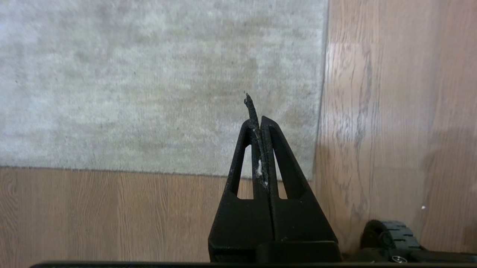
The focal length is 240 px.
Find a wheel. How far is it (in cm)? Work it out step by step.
Position in the image: (386, 235)
Edge pixels: (362, 234), (412, 235)
Size in the image = sqrt((412 - 362)**2 + (235 - 234)**2) = 50 px
Physical size ~ 10.8 cm
Depth = focal length * physical size / size in the image = 240 * 10.8 / 50 = 51.8 cm
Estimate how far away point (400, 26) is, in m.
0.57
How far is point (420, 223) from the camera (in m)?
0.59
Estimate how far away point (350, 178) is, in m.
0.59
